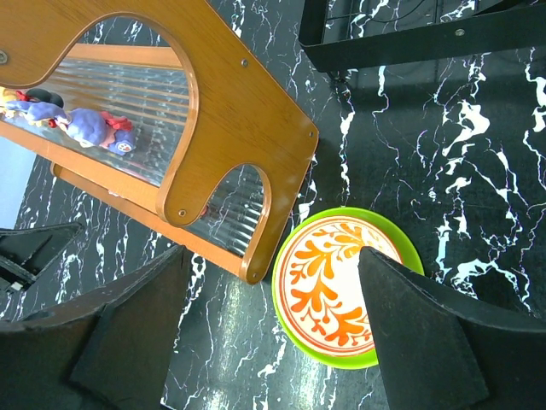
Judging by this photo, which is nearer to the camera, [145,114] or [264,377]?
[145,114]

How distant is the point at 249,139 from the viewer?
11.45 inches

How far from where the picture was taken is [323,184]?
1.229ft

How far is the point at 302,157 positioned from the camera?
1.217ft

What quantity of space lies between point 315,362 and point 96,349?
0.976 feet

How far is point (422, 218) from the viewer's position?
0.315 metres

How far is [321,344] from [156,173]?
0.198 meters

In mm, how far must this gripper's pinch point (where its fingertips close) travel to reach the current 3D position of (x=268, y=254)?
226

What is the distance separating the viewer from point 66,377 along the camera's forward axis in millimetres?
62

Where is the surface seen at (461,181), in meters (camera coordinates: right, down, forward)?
(0.170, -0.025, 0.306)

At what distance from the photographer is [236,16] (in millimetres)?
514

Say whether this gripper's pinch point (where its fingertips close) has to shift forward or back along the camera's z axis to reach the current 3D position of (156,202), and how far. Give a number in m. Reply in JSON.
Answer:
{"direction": "forward", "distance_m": 0.093}

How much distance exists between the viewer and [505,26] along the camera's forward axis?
0.274 meters

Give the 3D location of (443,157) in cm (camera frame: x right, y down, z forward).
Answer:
(16.0, -4.9, 31.8)

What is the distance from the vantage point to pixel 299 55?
43.5cm

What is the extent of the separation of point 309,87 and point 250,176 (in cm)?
13.3

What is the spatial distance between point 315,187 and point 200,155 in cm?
16.3

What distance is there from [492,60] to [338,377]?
1.108 ft

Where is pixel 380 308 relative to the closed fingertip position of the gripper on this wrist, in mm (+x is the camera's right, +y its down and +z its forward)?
(38, 15, -34)

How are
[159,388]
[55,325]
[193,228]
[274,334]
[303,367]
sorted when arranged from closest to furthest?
[55,325]
[159,388]
[303,367]
[274,334]
[193,228]

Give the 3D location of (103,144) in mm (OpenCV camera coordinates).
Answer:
(-151, -56, 289)

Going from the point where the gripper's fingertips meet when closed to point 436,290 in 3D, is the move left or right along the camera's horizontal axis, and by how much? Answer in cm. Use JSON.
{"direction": "right", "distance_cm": 4.6}

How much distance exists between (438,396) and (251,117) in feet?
0.811

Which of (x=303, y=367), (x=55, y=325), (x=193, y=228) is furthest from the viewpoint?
(x=193, y=228)

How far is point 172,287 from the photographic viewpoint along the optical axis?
0.123m

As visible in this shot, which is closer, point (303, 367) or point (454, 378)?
point (454, 378)

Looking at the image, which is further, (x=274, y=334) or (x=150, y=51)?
(x=274, y=334)
